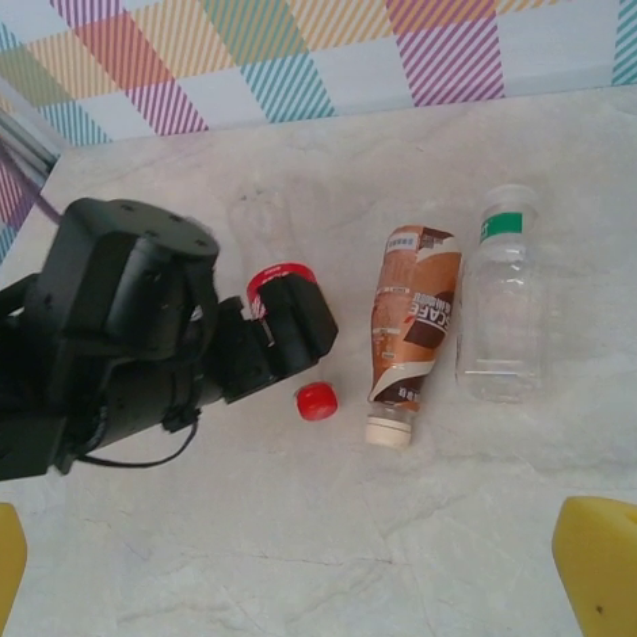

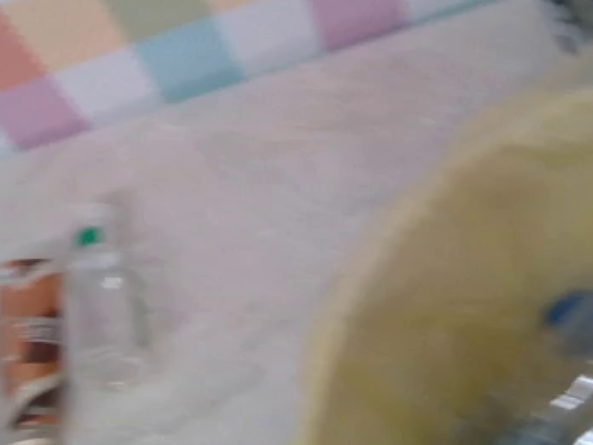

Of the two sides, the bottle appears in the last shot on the left.
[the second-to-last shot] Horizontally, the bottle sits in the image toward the right.
